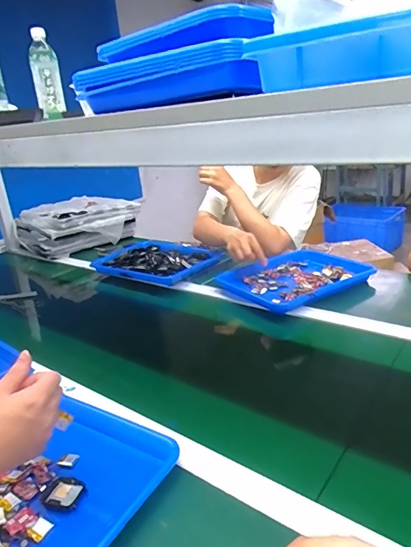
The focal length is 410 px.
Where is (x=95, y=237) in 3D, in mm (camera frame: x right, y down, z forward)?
(-373, -122, 1404)

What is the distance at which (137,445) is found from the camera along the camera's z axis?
0.511 m

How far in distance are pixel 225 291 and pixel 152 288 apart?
29.5 centimetres

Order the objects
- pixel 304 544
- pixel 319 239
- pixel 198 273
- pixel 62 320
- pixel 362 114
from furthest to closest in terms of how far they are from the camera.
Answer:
pixel 319 239 > pixel 62 320 > pixel 198 273 > pixel 304 544 > pixel 362 114

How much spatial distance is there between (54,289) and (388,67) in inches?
51.13

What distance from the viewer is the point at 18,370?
0.464 meters

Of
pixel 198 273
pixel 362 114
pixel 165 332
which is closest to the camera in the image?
pixel 362 114

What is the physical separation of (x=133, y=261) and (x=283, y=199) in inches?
18.48

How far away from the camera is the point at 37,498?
0.479 meters

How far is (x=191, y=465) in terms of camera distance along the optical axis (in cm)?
50.7

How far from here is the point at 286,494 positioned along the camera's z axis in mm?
474

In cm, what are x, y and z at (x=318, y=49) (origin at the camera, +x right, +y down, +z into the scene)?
(8.8, -17.5, 32.3)

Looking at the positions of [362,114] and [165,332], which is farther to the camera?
[165,332]

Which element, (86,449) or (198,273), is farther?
(198,273)

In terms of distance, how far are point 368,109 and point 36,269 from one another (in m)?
1.425

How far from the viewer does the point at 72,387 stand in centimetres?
68.9

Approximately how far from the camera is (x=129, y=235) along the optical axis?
147.8 cm

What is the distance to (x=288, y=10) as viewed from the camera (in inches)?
13.33

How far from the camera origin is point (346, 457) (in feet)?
1.663

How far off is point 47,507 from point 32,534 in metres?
0.033

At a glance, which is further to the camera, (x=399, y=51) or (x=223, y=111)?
(x=223, y=111)

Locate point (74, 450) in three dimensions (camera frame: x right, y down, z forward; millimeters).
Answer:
(-166, 225, 526)

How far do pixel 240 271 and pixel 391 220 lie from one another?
75.16 inches
